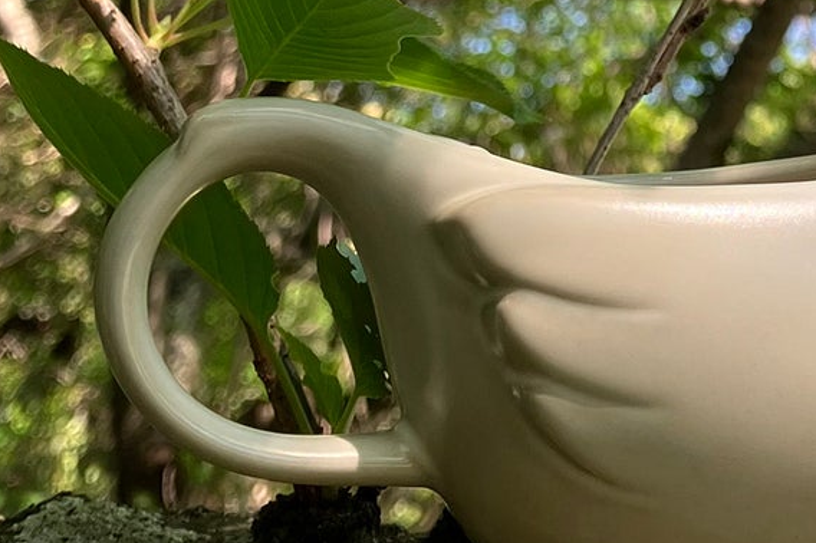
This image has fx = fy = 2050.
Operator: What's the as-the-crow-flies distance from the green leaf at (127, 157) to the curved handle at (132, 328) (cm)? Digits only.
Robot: 3.3
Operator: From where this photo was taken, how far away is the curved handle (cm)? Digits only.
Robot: 33.6
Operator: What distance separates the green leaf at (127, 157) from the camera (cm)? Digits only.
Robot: 35.4
